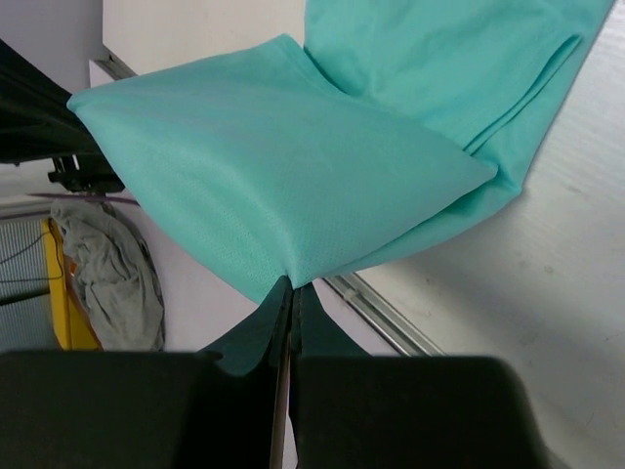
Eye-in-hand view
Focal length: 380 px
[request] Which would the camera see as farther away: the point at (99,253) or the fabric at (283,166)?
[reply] The point at (99,253)
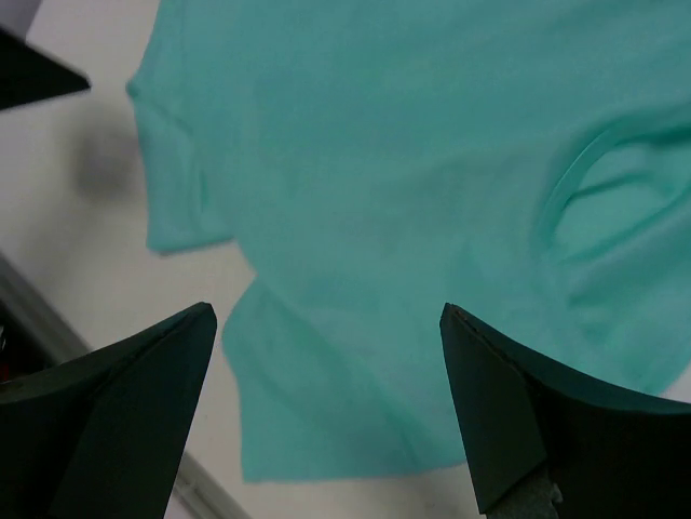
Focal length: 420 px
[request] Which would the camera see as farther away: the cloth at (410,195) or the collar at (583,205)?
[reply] The cloth
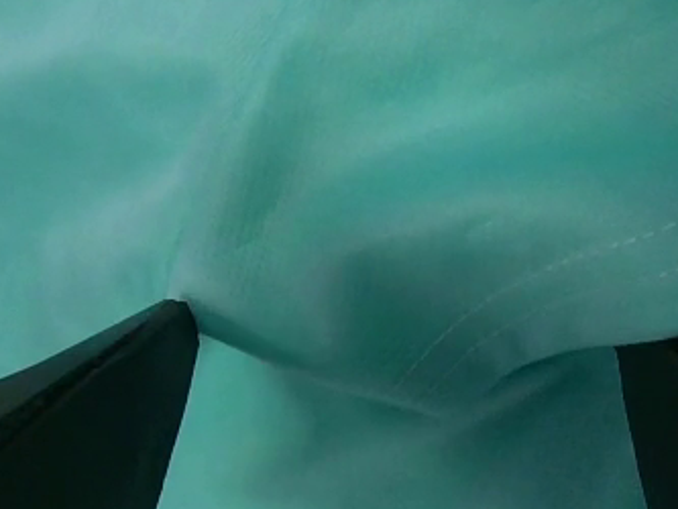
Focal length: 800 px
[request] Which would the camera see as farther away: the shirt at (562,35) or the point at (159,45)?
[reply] The point at (159,45)
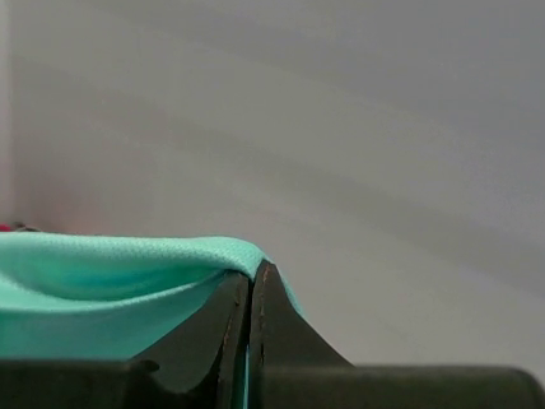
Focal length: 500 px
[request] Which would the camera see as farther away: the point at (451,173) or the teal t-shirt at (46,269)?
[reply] The point at (451,173)
